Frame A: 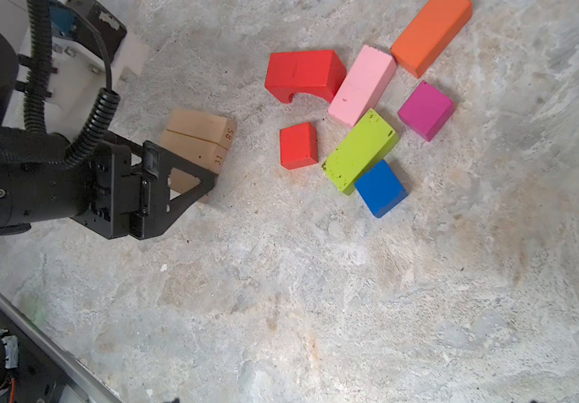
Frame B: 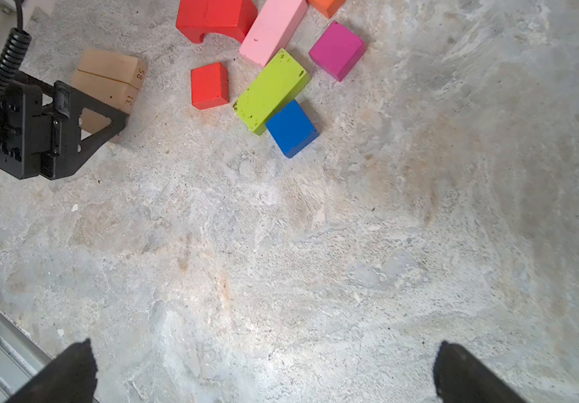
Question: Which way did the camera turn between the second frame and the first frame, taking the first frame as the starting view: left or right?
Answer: right

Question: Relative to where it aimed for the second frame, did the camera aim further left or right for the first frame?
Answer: left

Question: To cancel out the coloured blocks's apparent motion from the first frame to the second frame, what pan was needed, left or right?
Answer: left

